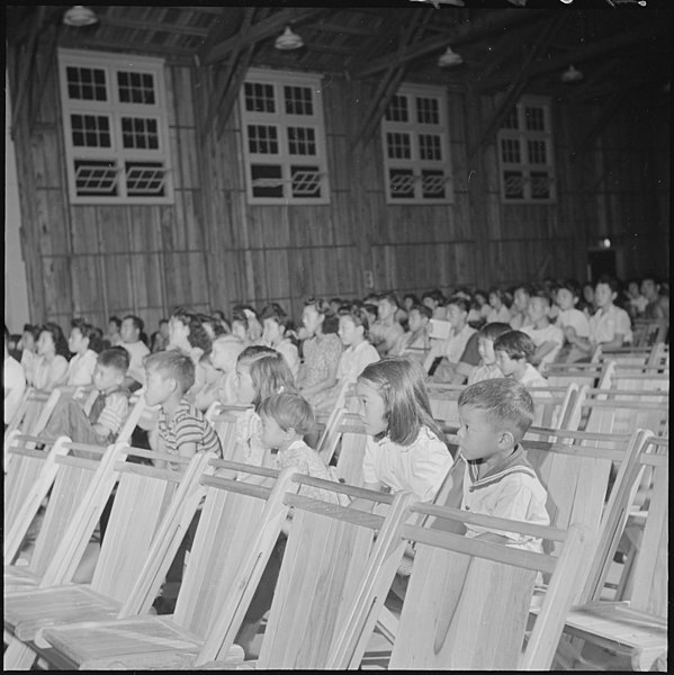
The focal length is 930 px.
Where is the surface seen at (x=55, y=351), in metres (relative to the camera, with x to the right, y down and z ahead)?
(-2.92, 0.15, 9.63)

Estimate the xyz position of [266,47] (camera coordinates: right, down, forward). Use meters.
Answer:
(-1.25, -5.09, 16.30)

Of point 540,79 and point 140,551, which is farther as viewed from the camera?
point 540,79

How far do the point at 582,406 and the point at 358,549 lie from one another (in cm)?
252

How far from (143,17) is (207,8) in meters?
1.04

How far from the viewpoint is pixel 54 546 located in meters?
3.57

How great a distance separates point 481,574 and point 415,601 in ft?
0.69

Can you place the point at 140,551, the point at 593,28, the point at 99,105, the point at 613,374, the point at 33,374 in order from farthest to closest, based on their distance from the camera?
the point at 593,28 > the point at 99,105 > the point at 33,374 > the point at 613,374 > the point at 140,551

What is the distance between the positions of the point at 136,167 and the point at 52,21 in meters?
2.61

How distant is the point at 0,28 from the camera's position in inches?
115

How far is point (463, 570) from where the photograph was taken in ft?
6.94

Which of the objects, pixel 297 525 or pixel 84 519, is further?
pixel 84 519

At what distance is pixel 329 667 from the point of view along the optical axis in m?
2.26

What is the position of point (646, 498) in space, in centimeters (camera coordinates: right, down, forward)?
(137, 71, 410)

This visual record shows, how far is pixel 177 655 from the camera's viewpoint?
2604mm

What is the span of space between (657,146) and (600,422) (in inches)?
794

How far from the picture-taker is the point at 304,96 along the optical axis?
17141mm

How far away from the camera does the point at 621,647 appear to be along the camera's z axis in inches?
101

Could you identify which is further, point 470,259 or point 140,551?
point 470,259

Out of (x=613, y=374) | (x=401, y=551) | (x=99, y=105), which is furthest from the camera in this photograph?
(x=99, y=105)

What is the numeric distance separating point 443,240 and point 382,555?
55.4 ft

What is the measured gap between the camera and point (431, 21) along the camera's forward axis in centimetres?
1705

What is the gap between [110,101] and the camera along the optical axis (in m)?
15.0
